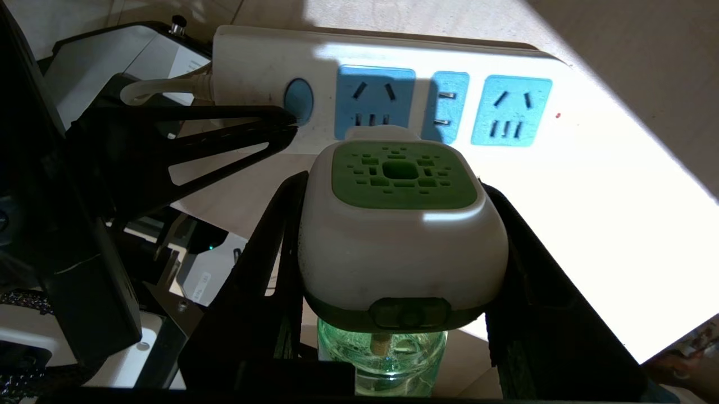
depth check: the power strip @ (393, 51) vs the spot at (643, 218), which is farther
Answer: The spot at (643, 218)
Compute the norm of the vector from the power strip @ (393, 51) to the spot at (388, 319).
Answer: 120 mm
How far off is the spot at (499, 156) from the spot at (538, 358)?
Answer: 137 mm
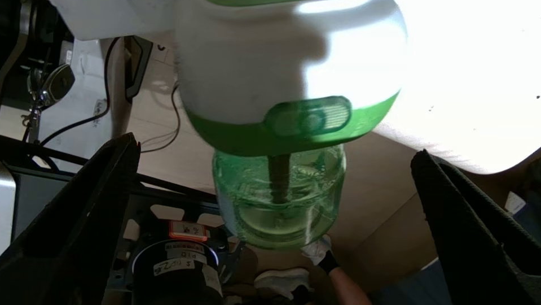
depth check: the spot at (37, 35) vs the spot at (500, 134), which is farther
Answer: The spot at (37, 35)
Compute the norm of the vector from the spot at (419, 49) to the spot at (162, 104).
Answer: 946 mm
How far off is the spot at (500, 134) from the spot at (379, 56)?
Answer: 239 mm
